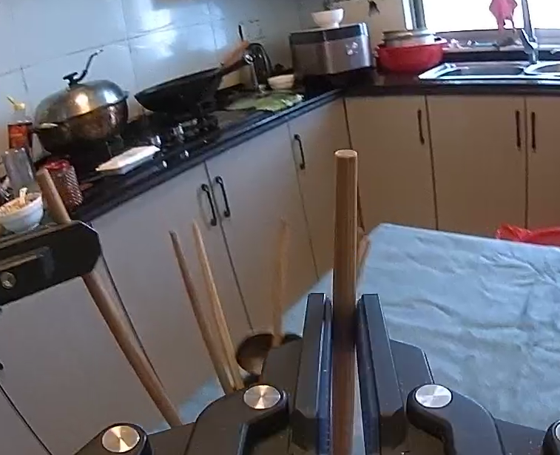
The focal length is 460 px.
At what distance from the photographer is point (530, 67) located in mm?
1468

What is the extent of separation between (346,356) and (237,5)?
6.985ft

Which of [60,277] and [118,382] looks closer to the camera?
[60,277]

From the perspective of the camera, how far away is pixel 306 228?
1.69 metres

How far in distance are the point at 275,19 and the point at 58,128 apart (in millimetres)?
1436

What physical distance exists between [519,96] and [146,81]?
4.513 ft

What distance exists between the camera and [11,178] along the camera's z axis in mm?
1049

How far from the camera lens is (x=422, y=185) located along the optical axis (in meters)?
1.73

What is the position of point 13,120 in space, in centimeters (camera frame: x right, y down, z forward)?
(-76.0, -27.8, 109.6)

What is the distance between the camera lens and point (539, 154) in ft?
4.45

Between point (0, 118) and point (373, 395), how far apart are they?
1.51 m

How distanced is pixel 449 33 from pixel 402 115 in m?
0.69

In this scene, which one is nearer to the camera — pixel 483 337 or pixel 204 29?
pixel 483 337

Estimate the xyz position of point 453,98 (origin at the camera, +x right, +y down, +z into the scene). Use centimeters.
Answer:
(60.6, -45.1, 147.2)

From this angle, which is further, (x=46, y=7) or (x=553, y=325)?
(x=46, y=7)

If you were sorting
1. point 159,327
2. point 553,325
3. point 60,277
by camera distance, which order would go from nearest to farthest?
point 60,277 < point 553,325 < point 159,327

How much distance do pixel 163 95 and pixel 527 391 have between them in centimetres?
134.7

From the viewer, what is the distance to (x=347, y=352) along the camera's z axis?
114 millimetres

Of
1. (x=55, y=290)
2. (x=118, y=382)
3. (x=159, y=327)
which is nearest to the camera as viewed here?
(x=55, y=290)

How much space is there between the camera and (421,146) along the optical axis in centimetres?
164.2

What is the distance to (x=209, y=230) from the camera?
1311mm

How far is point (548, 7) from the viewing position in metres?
1.59

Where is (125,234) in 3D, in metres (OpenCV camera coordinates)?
(-0.386, 0.021, 1.087)
